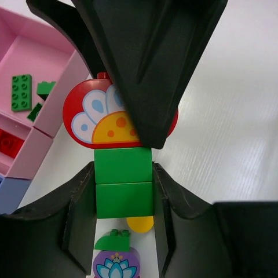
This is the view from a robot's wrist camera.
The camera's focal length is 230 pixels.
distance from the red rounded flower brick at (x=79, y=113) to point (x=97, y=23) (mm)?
47 millimetres
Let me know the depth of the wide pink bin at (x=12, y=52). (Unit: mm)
410 millimetres
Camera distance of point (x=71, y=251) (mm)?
77 millimetres
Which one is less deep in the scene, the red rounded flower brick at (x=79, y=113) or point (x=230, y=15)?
the red rounded flower brick at (x=79, y=113)
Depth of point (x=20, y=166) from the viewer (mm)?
306 millimetres
